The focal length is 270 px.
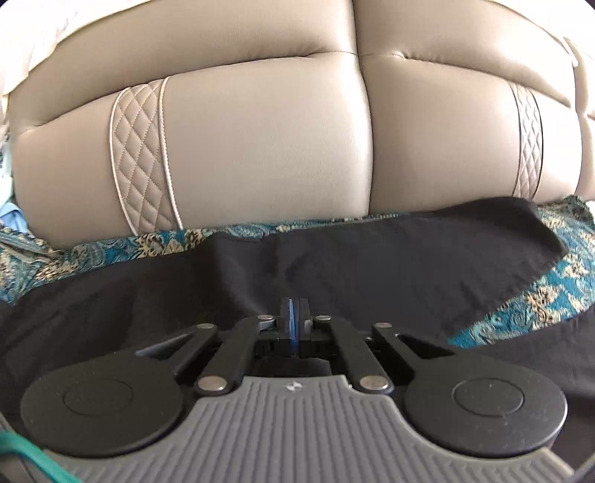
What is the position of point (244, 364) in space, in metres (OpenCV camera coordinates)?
(-0.013, 0.033, 0.065)

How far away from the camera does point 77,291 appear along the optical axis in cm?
27.0

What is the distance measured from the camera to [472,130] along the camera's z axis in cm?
34.9

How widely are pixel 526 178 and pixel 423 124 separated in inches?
9.65

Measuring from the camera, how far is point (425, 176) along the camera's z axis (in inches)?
15.08

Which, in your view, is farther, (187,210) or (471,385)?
(187,210)

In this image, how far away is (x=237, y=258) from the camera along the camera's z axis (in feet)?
1.042

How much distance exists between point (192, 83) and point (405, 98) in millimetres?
301

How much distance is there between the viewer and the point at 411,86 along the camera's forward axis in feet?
1.119

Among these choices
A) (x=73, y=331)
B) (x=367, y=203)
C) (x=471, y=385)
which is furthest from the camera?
(x=367, y=203)

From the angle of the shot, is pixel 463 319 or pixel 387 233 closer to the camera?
pixel 463 319

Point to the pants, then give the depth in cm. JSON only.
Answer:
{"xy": [372, 260], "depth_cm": 31.1}

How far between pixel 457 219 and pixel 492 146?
0.467ft

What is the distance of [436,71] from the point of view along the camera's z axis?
13.07 inches

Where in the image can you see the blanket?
(550,293)

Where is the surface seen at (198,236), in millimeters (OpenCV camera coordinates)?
(-133, 1, 368)

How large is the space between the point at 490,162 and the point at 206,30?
0.480m

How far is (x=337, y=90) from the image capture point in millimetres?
341

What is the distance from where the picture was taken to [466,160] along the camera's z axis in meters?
0.366
